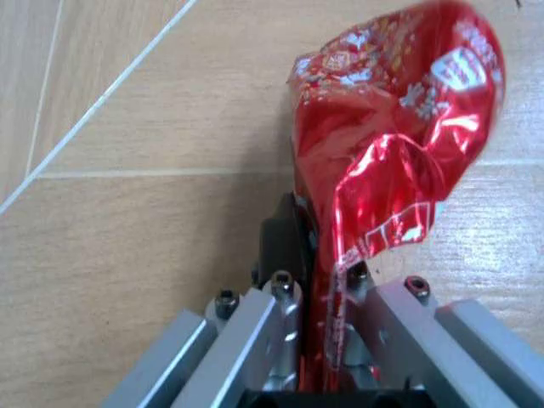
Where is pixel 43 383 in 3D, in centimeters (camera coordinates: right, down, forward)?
(-13.0, 7.7, 15.6)

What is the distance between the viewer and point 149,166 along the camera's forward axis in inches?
7.02

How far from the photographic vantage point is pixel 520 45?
17.2 centimetres

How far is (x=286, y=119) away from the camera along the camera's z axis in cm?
17.7

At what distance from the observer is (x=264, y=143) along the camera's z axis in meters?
0.175

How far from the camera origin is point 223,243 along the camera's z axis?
164 millimetres

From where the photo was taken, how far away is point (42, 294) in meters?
0.167

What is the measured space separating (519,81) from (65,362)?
0.301m

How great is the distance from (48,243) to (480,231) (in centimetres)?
26.1

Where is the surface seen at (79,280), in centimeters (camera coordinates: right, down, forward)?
(-11.7, 3.4, 16.7)

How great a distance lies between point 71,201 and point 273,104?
0.140 meters

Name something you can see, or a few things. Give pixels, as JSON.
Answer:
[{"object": "crumpled red wrapper", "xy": [391, 127]}]

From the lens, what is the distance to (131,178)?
177 mm

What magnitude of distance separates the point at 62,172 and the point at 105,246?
0.053 m

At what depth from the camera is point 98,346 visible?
15.8cm

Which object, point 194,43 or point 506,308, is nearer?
point 506,308
